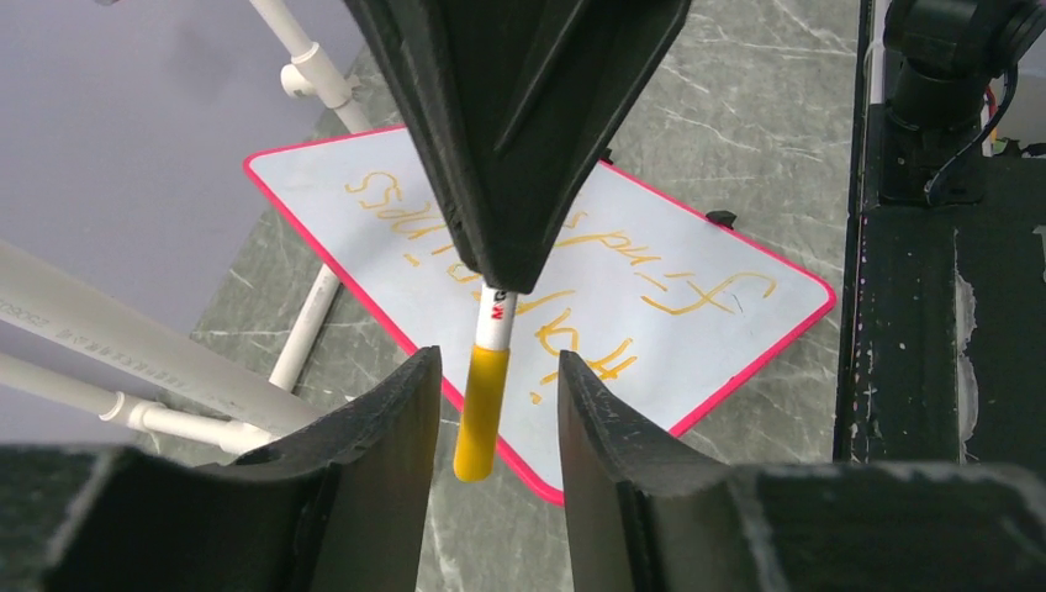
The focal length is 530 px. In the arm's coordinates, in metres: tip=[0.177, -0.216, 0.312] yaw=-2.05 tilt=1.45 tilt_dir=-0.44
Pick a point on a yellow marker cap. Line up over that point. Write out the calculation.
Yellow marker cap: pixel (489, 366)
Going straight down, the gripper lands at: (499, 361)
Offset right in the picture ≈ -0.003 m
Offset up in the picture ≈ -0.001 m
Picture right, in the arm's axes = (cos(yaw), sin(yaw)) = (cos(-2.05), sin(-2.05)) = (-0.461, -0.887)
Picture up, in the arm's axes = (-sin(yaw), cos(yaw)) = (0.887, -0.461)
Move = offset right · picture right + offset up · picture up = -0.003 · (-0.461, -0.887) + (-0.001) · (0.887, -0.461) = (0.000, 0.003) m
New position = tip + move = (0.177, -0.216) + (0.000, 0.003) = (0.177, -0.213) m
Distance to move = √(0.000² + 0.003²) = 0.003 m
Lined up before the move (within 0.02 m)? 0.003 < 0.02, so yes
